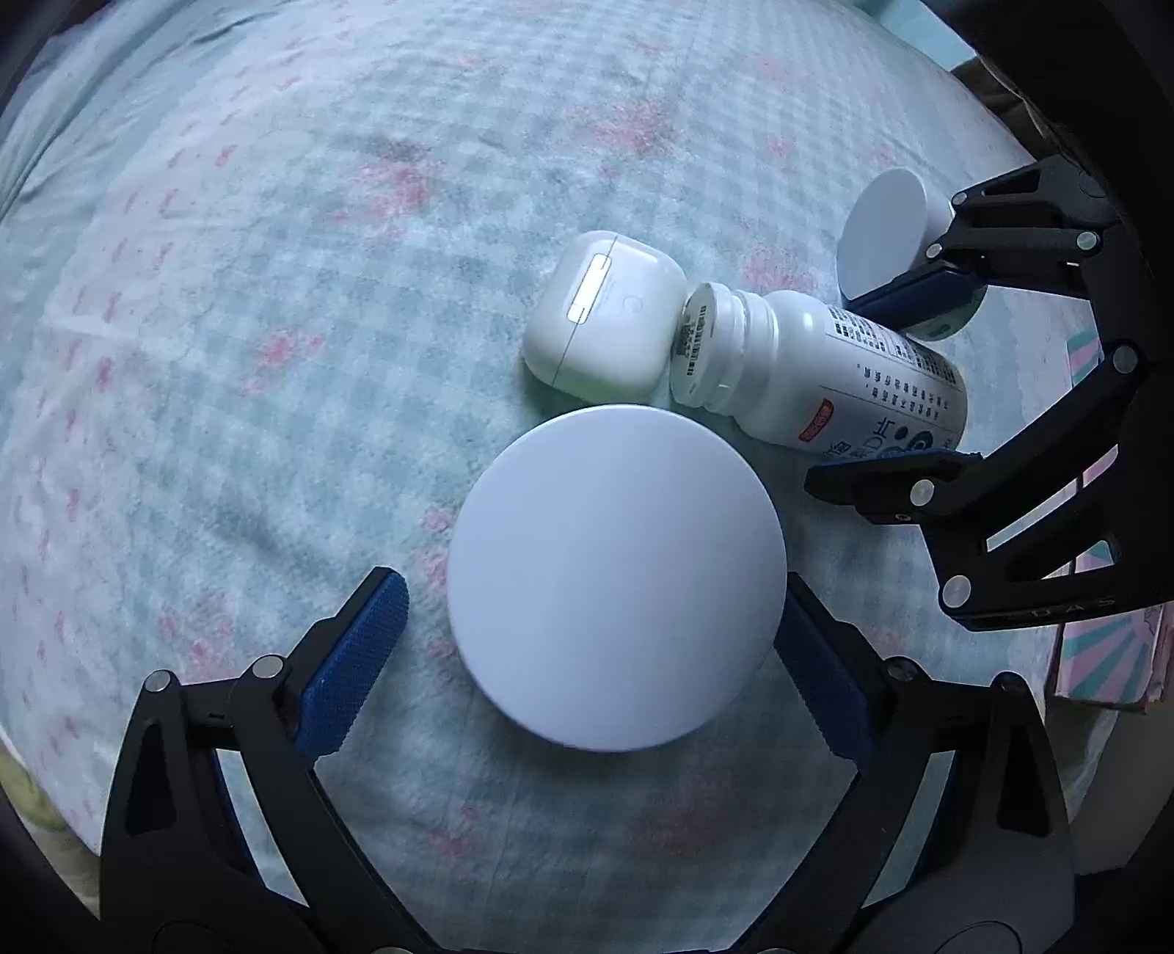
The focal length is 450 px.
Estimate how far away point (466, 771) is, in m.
0.108
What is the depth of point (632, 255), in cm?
13.3
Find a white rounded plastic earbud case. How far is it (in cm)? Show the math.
Position in the image: (601, 329)
Edge pixels: (543, 292), (671, 346)
Apparent size = sqrt((671 - 543)^2 + (346 - 292)^2) = 139 px
Actual size ≈ 4.1 cm
Depth = focal length * actual size / apparent size = 450 * 4.1 / 139 = 13.3 cm
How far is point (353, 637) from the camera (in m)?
0.083
